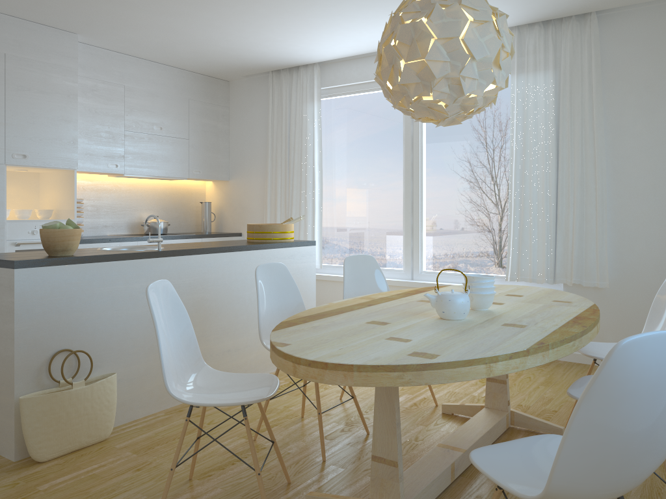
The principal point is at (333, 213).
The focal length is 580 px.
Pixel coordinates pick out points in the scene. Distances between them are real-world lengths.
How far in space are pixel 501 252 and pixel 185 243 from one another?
8.66ft

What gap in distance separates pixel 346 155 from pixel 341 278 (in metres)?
1.24

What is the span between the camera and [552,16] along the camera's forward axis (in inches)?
176

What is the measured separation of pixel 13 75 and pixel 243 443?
3388 millimetres

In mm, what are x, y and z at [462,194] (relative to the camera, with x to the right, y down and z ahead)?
(1156, -167, 5154)

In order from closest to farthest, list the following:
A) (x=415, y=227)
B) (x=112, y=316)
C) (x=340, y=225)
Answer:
(x=112, y=316)
(x=415, y=227)
(x=340, y=225)

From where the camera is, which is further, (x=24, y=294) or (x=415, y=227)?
(x=415, y=227)

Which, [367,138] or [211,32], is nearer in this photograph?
[211,32]

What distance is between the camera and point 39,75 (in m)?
4.64

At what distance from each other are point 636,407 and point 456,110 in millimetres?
1547

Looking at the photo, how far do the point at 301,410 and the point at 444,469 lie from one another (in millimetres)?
1196

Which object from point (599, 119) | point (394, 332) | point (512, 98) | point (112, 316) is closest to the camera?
point (394, 332)

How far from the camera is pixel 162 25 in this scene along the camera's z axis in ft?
15.3

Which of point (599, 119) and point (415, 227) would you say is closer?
point (599, 119)

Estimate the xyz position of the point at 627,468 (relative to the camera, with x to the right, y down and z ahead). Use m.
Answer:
(0.71, 0.62, 1.40)

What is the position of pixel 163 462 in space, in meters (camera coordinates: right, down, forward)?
(-0.80, 1.17, 2.71)

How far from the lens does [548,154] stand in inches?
180

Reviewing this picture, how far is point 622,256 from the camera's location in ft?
14.2

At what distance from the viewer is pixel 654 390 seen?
136 cm

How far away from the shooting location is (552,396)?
3679mm

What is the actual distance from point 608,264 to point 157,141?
4.29m

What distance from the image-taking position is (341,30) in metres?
4.82

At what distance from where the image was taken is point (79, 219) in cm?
525
